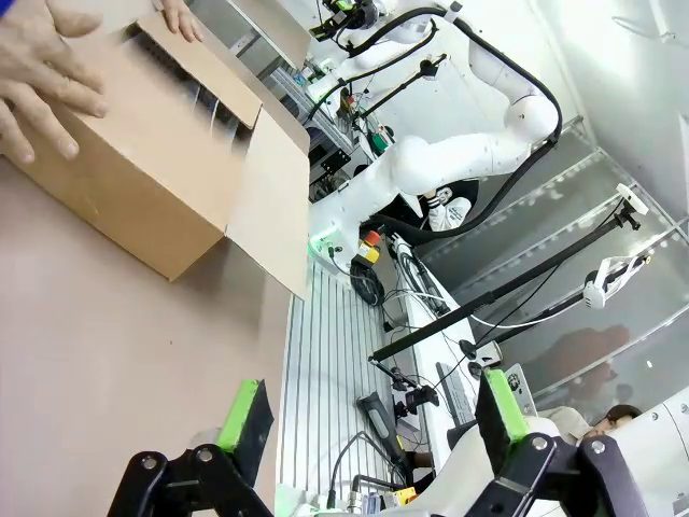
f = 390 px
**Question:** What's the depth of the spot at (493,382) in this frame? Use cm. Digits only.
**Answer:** 11.9

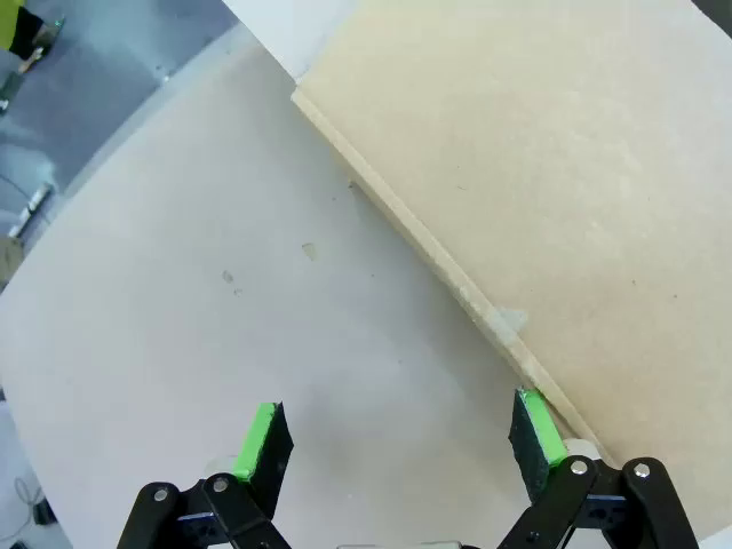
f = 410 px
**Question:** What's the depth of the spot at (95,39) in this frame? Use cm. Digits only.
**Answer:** 119.6

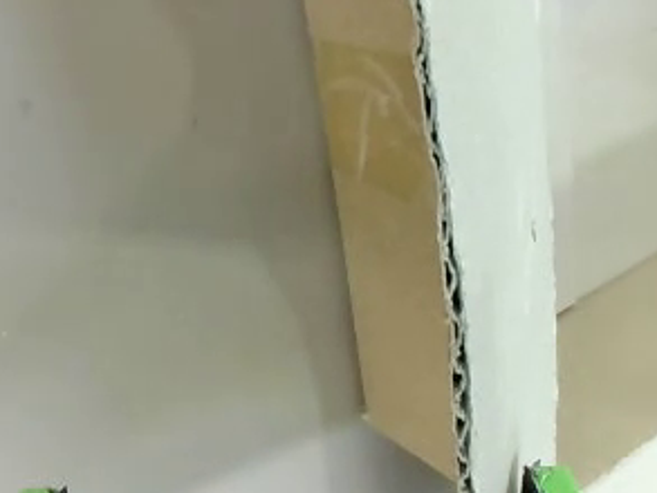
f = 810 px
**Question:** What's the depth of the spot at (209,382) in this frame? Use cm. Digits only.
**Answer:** 28.9

